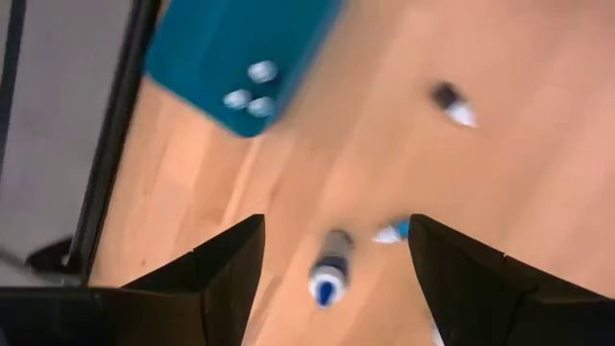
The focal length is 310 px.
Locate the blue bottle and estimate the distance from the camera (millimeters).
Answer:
(330, 274), 255 millimeters

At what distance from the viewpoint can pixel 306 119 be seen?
1.085ft

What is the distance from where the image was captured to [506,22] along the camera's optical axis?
283 millimetres

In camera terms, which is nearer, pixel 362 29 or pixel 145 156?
pixel 362 29

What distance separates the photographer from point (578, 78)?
28.0 cm

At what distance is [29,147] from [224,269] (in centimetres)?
168.1

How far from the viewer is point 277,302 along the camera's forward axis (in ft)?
1.22

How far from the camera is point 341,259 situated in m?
0.28

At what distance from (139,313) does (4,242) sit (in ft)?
6.19

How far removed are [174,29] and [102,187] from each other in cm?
21.8

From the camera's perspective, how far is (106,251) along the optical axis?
1.320 ft

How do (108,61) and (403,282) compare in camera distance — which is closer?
(403,282)

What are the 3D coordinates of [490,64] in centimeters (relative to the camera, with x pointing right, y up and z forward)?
(17.0, 10.5, 29.1)

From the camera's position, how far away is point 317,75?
1.054 feet

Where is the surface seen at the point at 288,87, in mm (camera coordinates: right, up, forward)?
(-22, 91, 320)

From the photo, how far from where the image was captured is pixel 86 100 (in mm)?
1161

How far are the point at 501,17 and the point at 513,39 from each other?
23 mm
